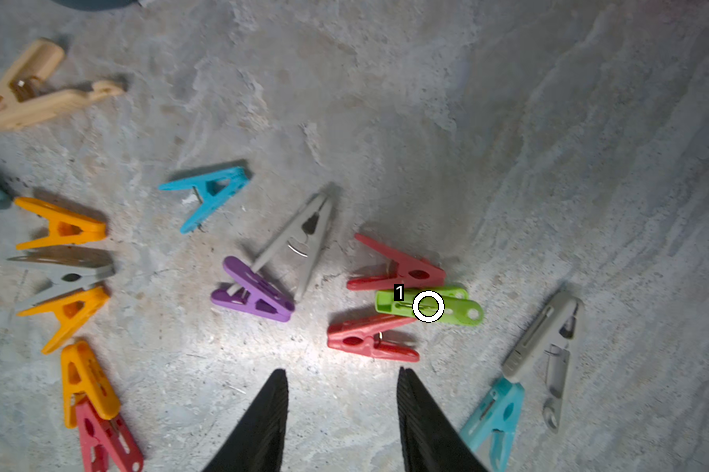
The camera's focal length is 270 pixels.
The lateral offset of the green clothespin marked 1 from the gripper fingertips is 51 mm to the right.
